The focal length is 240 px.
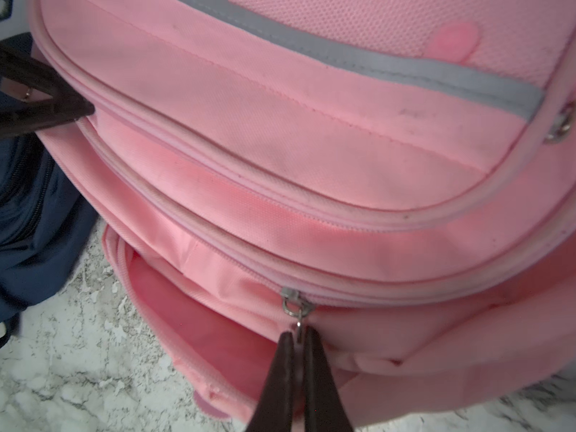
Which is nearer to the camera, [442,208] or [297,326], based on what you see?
[442,208]

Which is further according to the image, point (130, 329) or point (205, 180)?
point (130, 329)

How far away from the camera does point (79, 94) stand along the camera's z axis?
0.123 m

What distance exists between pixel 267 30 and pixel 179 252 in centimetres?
10.0

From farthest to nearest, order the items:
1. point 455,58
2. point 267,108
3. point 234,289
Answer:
point 234,289 > point 267,108 > point 455,58

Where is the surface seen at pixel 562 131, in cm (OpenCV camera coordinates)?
(7.3, -2.1, 5.9)

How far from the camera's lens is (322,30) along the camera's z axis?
7.3 cm

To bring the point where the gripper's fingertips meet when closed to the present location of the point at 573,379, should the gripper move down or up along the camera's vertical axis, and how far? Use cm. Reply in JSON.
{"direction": "down", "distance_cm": 1.9}

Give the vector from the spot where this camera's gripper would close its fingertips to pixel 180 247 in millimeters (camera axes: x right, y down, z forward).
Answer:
(-60, -35, 30)

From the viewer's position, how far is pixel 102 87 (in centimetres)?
10.9

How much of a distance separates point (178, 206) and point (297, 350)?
71 millimetres

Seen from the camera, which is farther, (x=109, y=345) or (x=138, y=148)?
(x=109, y=345)

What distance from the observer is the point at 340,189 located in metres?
0.078

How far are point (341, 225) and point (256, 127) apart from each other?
4.3cm

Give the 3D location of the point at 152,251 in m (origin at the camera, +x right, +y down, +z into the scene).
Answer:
(-0.073, 0.018, 0.135)

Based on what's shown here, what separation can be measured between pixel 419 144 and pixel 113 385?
0.260 m

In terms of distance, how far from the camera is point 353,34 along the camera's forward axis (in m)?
0.070

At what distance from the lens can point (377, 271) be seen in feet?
0.271

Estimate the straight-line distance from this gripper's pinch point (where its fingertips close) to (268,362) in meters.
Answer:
0.023

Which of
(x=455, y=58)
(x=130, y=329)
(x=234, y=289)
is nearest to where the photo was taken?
(x=455, y=58)

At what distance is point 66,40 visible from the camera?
0.391 ft

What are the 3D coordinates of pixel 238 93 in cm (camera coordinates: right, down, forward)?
(-1.7, -4.1, 8.8)

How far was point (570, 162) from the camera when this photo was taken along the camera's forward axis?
2.43 inches

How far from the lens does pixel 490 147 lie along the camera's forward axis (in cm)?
6.3

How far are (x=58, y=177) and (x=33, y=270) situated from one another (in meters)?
0.078

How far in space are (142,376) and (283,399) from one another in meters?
0.177

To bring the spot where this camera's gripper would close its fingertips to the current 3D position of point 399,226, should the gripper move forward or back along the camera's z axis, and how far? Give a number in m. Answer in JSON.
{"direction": "back", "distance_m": 0.021}
